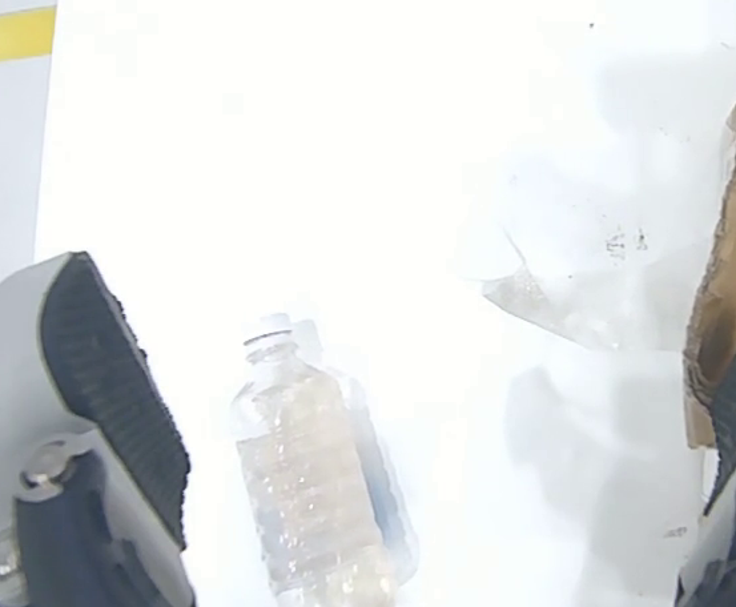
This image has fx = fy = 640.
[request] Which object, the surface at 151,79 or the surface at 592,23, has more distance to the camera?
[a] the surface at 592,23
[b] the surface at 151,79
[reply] b
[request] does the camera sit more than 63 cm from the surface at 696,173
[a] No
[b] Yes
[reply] a
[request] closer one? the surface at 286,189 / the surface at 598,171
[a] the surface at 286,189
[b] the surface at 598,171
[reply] b
